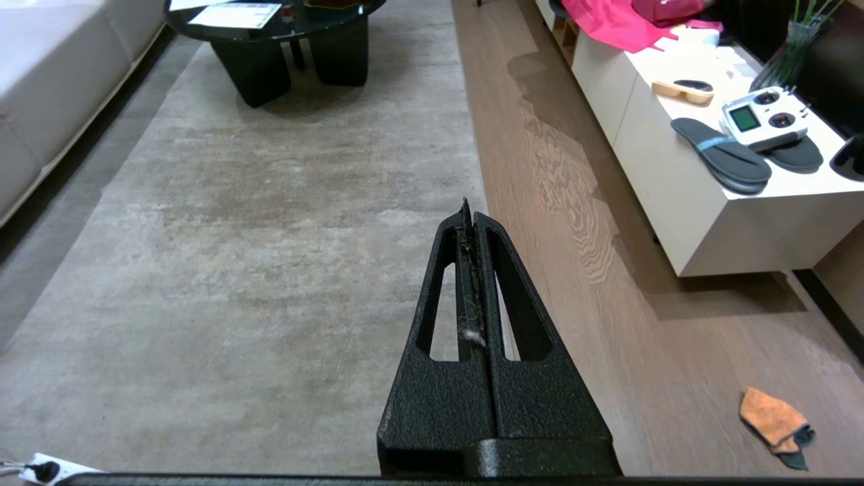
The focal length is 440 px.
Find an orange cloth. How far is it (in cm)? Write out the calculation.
Position in the image: (769, 414)
Edge pixels: (764, 439), (781, 400)
Span in pixels = √((781 - 764)² + (439 - 400)²) = 43 px
True span ≈ 10.3 cm
Depth = focal length · true span / span in pixels = 440 · 10.3 / 43 = 105.4 cm
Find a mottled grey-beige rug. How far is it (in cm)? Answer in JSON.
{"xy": [202, 353], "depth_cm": 121.5}
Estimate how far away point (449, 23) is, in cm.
252.5
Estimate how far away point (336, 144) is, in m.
1.812
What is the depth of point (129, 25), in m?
2.022
